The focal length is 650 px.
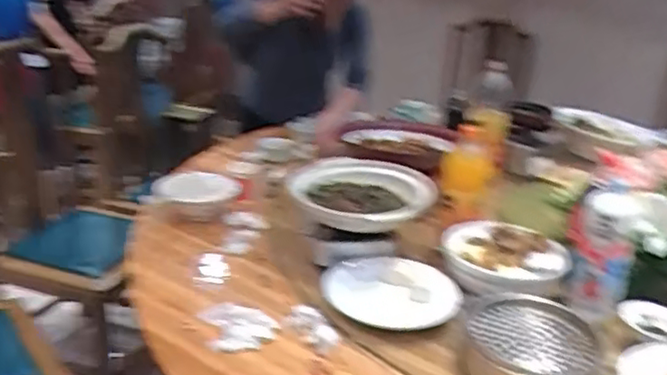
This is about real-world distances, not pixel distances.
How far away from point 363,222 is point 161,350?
437 millimetres

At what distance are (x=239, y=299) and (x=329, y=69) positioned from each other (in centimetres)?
141.2

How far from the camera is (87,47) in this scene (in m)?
2.424

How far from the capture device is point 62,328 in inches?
88.82

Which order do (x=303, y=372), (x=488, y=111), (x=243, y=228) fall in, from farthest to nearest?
1. (x=488, y=111)
2. (x=243, y=228)
3. (x=303, y=372)

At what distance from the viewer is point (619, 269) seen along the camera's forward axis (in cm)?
113.9

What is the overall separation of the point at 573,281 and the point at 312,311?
1.582ft

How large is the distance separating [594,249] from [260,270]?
2.046 ft

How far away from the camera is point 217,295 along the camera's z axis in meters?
1.229

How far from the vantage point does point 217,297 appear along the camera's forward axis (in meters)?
1.227

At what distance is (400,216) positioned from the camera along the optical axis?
49.67 inches

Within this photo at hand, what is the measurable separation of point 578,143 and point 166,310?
5.384 ft

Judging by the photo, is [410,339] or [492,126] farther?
[492,126]

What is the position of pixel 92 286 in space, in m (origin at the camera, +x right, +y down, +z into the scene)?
(-0.635, 0.262, 1.720)

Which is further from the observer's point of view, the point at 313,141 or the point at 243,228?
the point at 313,141

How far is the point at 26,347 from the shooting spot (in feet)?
5.071

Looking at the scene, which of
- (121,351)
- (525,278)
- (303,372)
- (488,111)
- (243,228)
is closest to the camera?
(303,372)

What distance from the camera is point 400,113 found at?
2425 mm

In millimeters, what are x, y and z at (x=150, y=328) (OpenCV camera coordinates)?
(-319, 246, 1140)

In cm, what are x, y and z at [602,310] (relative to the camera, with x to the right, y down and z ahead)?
(50.0, 22.9, 121.4)

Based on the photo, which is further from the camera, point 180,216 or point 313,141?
point 313,141

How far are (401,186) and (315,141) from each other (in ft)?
1.990

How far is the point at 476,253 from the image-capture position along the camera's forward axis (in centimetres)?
133.3
